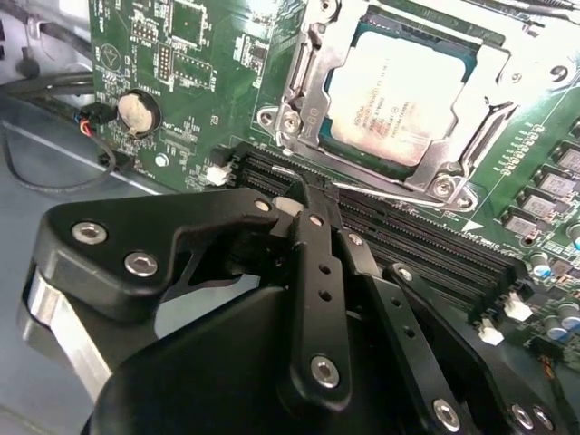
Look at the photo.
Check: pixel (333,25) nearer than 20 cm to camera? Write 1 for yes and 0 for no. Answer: 1
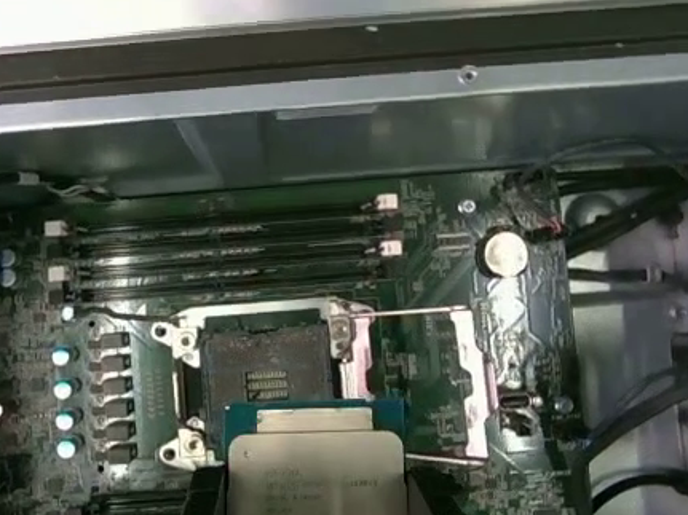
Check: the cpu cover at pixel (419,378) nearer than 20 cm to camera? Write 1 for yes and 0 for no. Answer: 0
